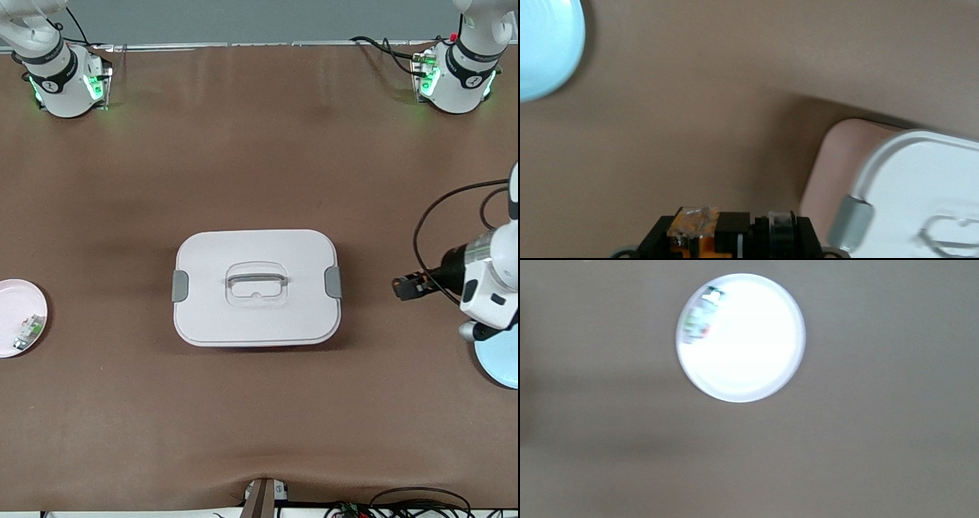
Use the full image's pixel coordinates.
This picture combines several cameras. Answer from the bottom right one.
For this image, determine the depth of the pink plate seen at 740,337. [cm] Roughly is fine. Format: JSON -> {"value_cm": 54}
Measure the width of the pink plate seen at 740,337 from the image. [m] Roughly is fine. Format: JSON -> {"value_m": 0.19}
